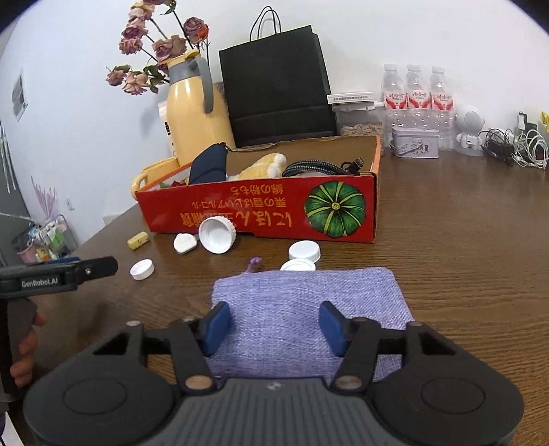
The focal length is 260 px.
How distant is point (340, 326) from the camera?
0.314ft

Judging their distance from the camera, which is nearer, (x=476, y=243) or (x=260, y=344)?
(x=260, y=344)

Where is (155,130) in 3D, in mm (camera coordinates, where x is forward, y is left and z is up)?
(795, 440, 430)

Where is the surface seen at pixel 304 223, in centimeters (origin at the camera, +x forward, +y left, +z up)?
(25.6, -2.9, 2.4)

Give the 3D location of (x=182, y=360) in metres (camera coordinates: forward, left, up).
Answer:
(0.065, 0.027, -0.033)

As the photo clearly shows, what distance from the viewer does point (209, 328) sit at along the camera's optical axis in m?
0.094

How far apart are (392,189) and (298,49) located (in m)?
0.387

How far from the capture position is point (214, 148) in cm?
36.3

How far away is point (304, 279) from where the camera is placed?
0.180m

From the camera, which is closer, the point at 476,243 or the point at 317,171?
the point at 476,243

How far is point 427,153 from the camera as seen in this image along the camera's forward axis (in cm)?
46.3

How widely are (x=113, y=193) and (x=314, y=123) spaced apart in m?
1.021

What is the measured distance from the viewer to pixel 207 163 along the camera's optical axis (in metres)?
0.351

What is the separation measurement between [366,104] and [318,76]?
0.409 feet

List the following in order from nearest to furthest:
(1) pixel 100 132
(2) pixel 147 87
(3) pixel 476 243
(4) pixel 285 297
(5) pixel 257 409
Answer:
(5) pixel 257 409
(4) pixel 285 297
(3) pixel 476 243
(2) pixel 147 87
(1) pixel 100 132

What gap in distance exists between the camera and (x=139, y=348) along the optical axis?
2.69 inches

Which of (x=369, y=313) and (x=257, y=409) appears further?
(x=369, y=313)

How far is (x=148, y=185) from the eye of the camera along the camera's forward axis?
35.6 centimetres

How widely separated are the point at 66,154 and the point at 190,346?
1.591 meters

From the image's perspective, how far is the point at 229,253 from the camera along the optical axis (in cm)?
27.7

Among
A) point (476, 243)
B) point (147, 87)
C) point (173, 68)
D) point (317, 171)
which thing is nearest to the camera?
point (476, 243)

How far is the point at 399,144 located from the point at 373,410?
56.6 cm

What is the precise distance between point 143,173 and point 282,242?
42.6 cm
